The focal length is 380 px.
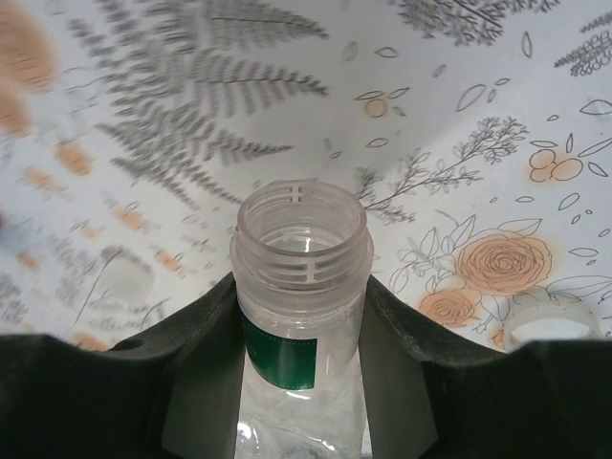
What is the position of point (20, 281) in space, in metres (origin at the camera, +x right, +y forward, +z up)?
(-0.240, 0.311, -0.045)

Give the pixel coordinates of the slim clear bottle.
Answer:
(301, 239)

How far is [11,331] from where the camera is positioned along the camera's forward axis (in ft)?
1.299

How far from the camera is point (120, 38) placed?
0.480 feet

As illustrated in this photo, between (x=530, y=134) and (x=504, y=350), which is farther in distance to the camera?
(x=504, y=350)

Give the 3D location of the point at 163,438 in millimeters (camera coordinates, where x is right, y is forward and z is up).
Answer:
(-25, 65, -37)

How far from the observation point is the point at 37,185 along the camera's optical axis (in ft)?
0.724

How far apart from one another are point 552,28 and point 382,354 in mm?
105

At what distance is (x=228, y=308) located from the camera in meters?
0.103

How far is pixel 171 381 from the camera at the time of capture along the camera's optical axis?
2.41 inches

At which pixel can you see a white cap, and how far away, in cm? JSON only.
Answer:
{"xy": [553, 330], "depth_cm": 18.1}

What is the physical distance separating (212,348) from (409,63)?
0.107 metres

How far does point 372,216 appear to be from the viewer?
0.560 feet

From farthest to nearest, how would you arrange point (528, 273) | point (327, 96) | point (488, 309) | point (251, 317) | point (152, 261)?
point (152, 261) > point (488, 309) > point (528, 273) > point (327, 96) > point (251, 317)

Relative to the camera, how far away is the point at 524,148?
0.436 feet

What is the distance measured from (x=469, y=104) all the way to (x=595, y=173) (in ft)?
0.170

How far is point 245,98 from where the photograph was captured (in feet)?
0.489

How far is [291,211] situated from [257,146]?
2.05 inches

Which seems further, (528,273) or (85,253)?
(85,253)
